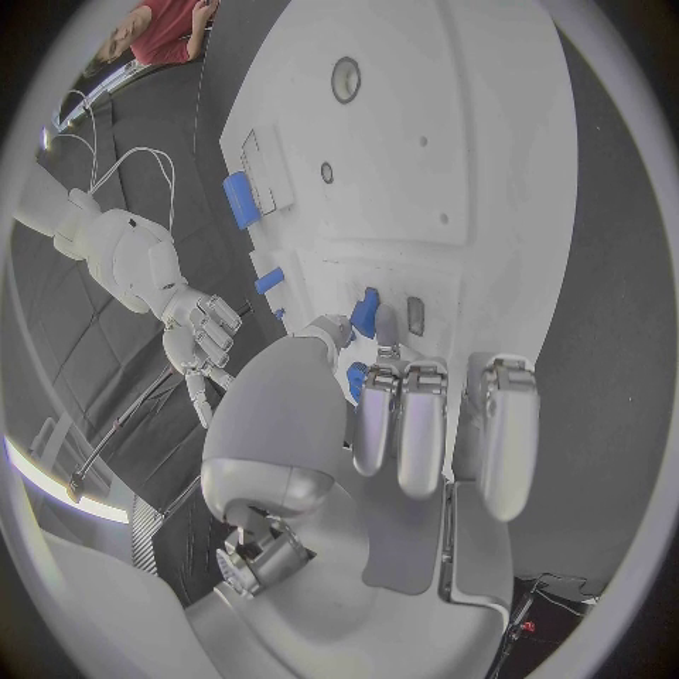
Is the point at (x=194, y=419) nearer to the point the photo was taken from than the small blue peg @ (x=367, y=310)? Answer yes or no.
no
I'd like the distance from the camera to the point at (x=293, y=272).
~8.5 inches
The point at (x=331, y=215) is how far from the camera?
~5.2 inches
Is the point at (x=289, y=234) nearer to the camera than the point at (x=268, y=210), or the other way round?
the point at (x=268, y=210)
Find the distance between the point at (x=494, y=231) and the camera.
~2.6 inches
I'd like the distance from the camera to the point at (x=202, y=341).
~8.1 inches
